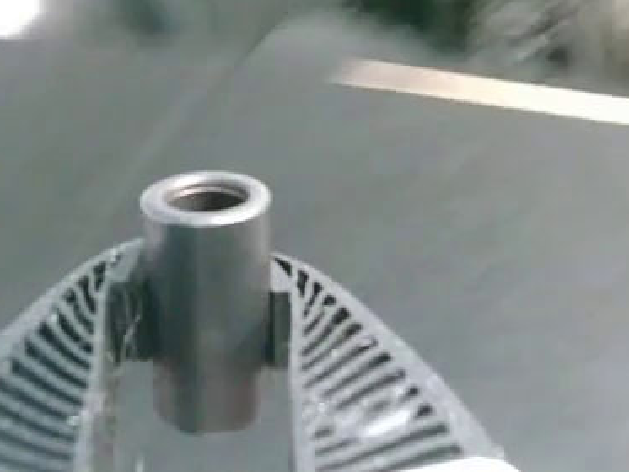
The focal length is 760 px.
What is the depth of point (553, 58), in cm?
129.2
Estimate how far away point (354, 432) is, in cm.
8.8
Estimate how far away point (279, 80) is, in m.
0.525
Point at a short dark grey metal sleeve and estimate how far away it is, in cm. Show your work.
Location: (225, 339)
Edge pixels: (205, 172), (205, 432)
Apparent size = 432 - 172 = 260 px
Real size ~ 4.1 cm
Distance from the camera = focal length * real size / apparent size = 760 * 4.1 / 260 = 12.0 cm
